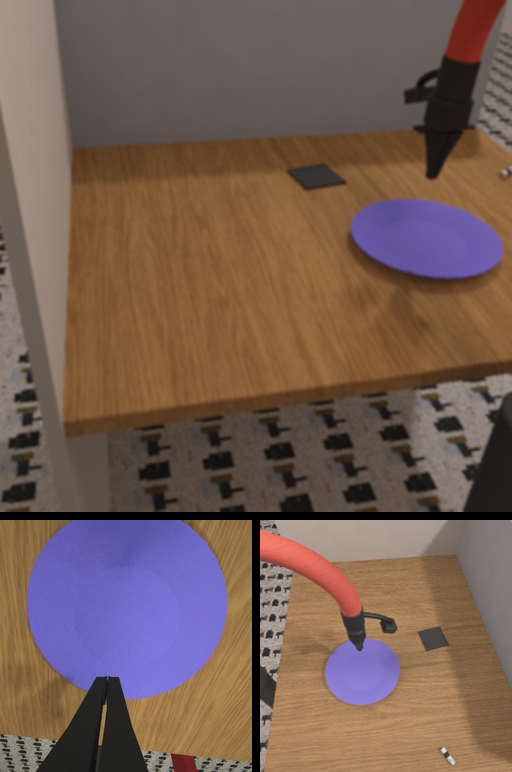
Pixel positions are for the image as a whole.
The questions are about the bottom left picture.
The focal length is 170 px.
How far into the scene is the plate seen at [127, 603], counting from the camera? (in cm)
22.1 centimetres.
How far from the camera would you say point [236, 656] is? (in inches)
10.3 inches.
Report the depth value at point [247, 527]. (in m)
0.183 metres.
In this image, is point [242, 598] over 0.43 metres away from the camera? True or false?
False.
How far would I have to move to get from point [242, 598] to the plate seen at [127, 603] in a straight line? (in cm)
15.4 centimetres.
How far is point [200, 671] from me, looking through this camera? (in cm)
27.6 centimetres.
